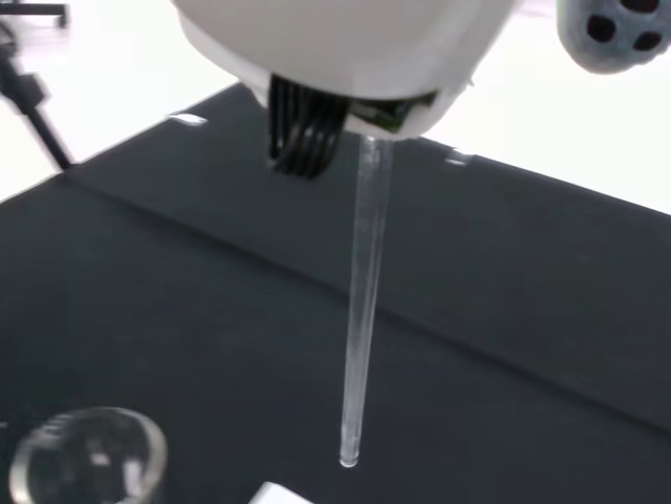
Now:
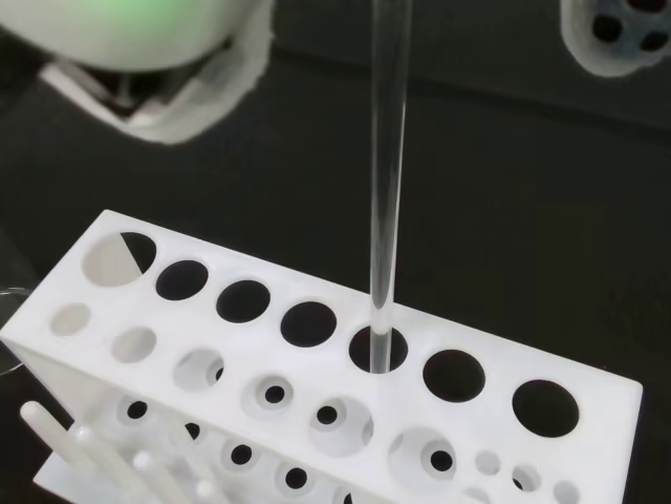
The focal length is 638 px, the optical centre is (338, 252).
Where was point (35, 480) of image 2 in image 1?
out of view
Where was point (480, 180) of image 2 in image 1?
[562, 472]
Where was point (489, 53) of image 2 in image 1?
[558, 342]
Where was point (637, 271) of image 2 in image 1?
out of view
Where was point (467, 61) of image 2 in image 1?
[540, 347]
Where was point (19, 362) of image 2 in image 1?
out of view
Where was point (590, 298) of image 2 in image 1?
out of view
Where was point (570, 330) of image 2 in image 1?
out of view
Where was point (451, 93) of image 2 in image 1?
[529, 377]
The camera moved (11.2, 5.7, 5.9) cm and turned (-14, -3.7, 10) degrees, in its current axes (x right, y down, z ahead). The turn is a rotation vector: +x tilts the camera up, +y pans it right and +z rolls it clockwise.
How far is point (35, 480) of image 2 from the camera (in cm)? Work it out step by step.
In image 1: out of view, so can't triangulate
Estimated depth ≈ 30.4 cm
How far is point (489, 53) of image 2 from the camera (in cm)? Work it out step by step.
In image 1: (558, 342)
Lens distortion: small
With the camera's turn undone = (558, 342) rotated by (14, 3.7, -10) degrees = (605, 142)
Disparity in x = 605 - 489 = 116 px
Pixels from centre = 605 - 338 = 267 px
Depth = (focal length · move right - pixels from centre · move ahead) / disparity = (638 · 11.2 - 267 · 5.9) / 116 = (7145.6 - 1575.3) / 116 = 5570.3 / 116 = 48.0 cm
